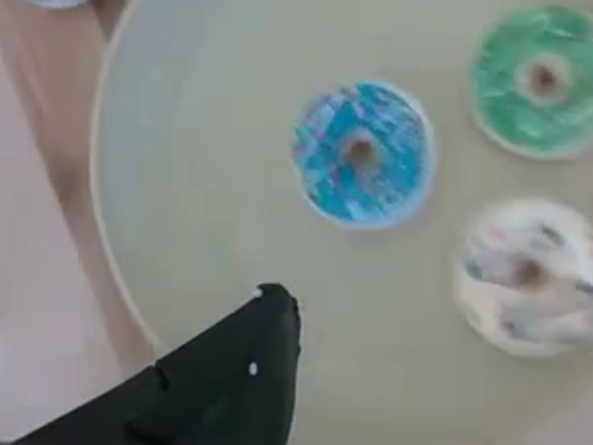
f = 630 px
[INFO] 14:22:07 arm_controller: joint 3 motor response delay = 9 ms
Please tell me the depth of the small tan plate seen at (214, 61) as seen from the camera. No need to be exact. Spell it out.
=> Nine inches
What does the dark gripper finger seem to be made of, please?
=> It seems to be made of black plastic or rubber.
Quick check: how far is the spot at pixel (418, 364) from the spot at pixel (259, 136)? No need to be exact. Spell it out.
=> Four inches
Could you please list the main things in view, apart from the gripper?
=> Donuts and a round plate
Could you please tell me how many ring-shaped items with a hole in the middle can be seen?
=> There are three ring-shaped items.
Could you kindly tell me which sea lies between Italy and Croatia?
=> The Adriatic Sea
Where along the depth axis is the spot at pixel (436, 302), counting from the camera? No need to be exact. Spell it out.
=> Eight inches
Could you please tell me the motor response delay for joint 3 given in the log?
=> 9 ms
